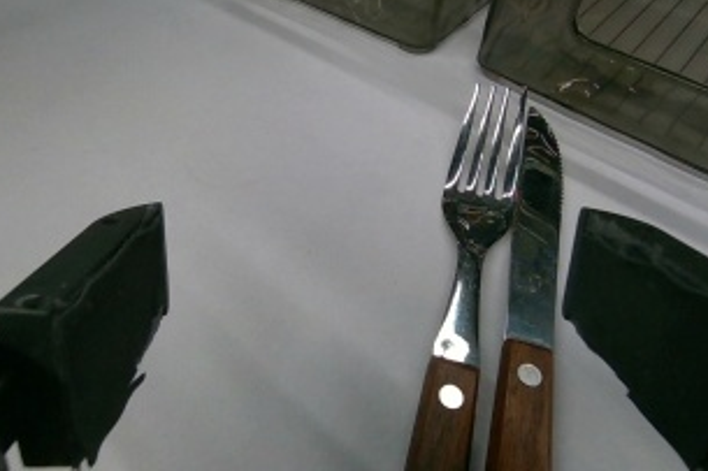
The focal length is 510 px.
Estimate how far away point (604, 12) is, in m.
0.246
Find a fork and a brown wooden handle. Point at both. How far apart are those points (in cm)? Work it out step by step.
Fork: pixel (477, 191), depth ≈ 17.6 cm
Brown wooden handle: pixel (439, 444), depth ≈ 11.9 cm
Difference across the image ≈ 6.6 cm
Depth difference = 17.6 - 11.9 = 5.7 cm
Distance = √(difference across the image² + depth difference²) = √(6.6² + 5.7²) = 8.7 cm
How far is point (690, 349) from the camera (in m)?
0.070
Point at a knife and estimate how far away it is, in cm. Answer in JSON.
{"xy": [516, 416], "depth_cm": 12.2}
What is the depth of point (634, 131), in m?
0.187
